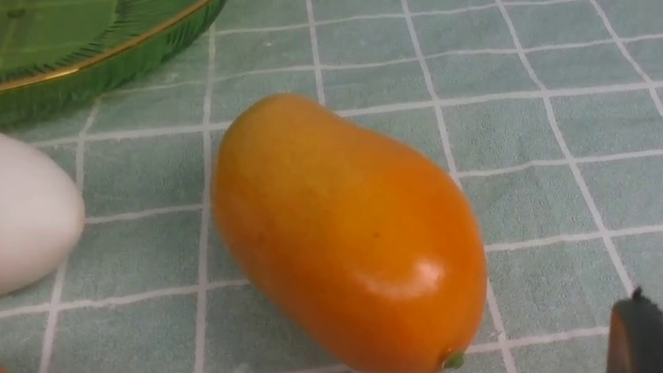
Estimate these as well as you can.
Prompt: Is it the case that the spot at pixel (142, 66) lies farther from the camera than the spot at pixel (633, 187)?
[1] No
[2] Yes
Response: 2

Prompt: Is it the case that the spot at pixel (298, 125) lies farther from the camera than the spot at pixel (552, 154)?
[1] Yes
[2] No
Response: 2

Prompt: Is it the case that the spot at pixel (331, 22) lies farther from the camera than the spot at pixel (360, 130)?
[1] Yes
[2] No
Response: 1

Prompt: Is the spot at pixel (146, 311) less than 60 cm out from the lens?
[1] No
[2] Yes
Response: 2

